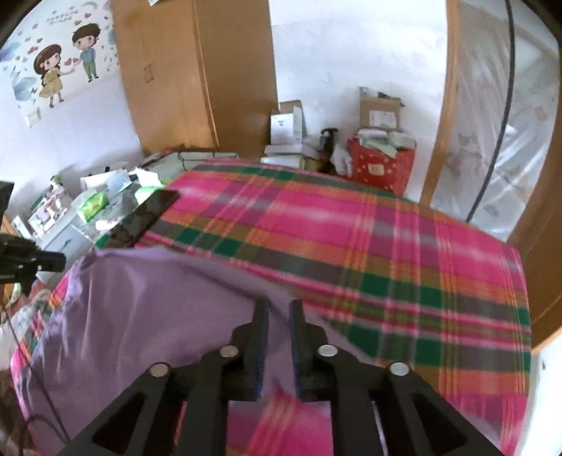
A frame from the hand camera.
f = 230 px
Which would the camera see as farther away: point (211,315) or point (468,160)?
point (468,160)
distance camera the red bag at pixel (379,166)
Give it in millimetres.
978
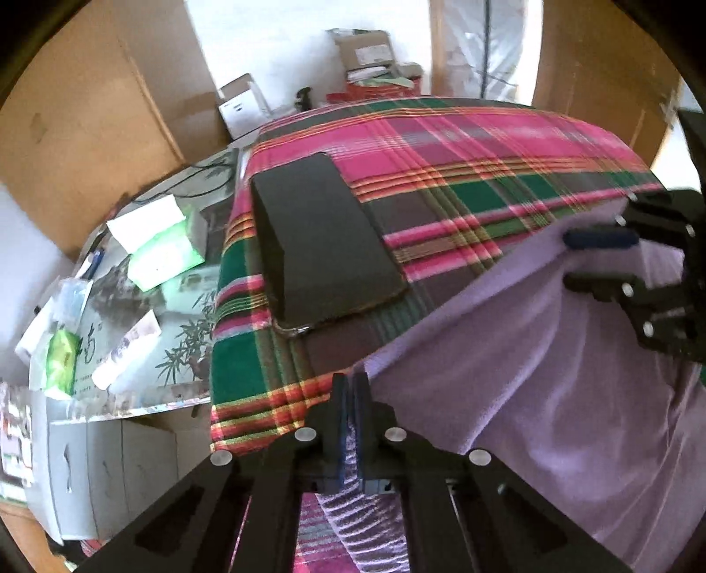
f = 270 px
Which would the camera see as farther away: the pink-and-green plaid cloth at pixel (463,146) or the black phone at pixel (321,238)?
pink-and-green plaid cloth
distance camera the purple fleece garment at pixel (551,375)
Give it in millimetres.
118
